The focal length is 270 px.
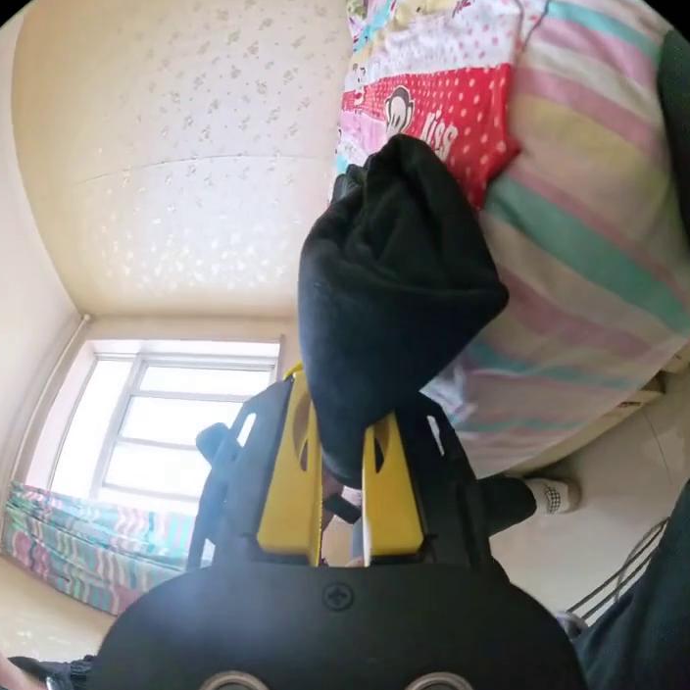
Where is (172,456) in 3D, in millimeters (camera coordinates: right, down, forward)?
(-1267, 772, 1639)

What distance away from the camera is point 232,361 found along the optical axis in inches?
90.47

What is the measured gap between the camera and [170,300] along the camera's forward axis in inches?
84.61

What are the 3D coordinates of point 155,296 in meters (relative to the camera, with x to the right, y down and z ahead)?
(-1.676, -0.483, 2.095)

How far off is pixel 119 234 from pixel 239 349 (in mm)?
1407

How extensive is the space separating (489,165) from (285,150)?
5.662ft

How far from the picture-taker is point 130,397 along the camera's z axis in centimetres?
189.6

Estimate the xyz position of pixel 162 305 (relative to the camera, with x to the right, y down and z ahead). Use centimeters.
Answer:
(-166.0, -41.1, 218.1)

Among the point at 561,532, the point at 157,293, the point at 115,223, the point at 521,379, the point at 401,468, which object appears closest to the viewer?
the point at 401,468

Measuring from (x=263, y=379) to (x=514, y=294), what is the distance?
227.4cm

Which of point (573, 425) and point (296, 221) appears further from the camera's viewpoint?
point (296, 221)

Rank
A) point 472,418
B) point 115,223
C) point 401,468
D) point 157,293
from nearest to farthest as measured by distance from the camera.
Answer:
point 401,468 < point 472,418 < point 115,223 < point 157,293

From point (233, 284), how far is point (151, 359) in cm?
107.7

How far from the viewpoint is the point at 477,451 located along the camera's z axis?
334 mm

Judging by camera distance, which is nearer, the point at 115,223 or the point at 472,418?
the point at 472,418

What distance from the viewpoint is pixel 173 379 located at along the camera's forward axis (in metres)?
2.120

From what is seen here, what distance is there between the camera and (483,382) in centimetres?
22.7

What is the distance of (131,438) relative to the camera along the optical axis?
1634mm

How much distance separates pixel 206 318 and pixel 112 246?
41.60 inches

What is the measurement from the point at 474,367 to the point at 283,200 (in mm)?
1826

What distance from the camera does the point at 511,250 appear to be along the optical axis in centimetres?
16.0

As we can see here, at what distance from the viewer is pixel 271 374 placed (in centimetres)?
220.5

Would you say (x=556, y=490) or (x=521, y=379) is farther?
(x=556, y=490)
